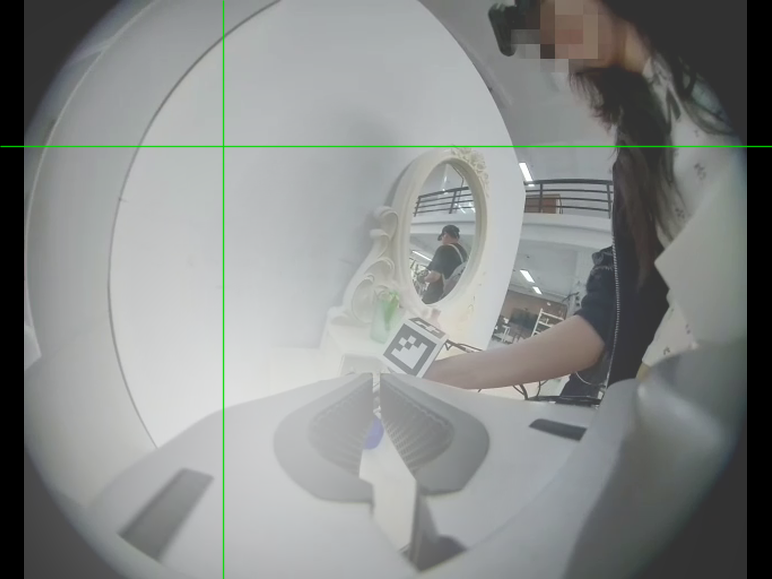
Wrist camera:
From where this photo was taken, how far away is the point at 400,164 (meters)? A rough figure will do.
0.42 meters.
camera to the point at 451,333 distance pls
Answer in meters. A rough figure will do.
0.72 meters.
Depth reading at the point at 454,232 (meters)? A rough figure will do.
0.63 meters.
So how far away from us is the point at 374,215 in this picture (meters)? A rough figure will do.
0.42 meters.
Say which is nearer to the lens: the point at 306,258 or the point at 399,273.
The point at 306,258.
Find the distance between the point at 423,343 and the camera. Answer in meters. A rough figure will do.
0.20 meters.
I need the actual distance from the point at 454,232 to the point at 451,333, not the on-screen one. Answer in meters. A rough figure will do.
0.43 meters.
